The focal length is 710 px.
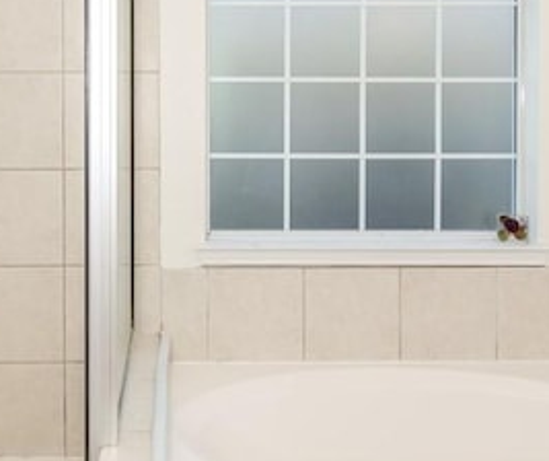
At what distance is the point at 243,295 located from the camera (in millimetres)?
2382

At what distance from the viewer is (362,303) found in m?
2.35

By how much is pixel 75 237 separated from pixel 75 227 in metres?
0.04

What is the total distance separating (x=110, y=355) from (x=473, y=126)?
4.73 feet

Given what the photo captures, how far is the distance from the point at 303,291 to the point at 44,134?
3.02 ft

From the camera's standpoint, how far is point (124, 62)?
186cm

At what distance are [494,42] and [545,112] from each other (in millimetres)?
322

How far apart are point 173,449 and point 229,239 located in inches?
34.5

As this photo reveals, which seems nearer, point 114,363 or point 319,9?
point 114,363

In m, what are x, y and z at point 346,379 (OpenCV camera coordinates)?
(0.23, 0.46, 2.25)

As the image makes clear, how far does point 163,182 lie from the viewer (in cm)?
237

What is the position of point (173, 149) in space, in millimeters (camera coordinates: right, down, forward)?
(-316, -268, 2352)

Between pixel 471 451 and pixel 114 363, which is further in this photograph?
pixel 471 451

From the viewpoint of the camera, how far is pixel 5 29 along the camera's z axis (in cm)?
218

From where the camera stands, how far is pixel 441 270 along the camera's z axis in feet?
7.64

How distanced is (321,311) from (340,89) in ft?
2.48

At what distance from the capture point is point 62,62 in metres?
2.09

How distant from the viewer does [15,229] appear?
2258 mm

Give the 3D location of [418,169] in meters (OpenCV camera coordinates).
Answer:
(0.51, -0.21, 2.44)

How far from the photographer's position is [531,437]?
2.07m

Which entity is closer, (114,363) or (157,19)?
(114,363)
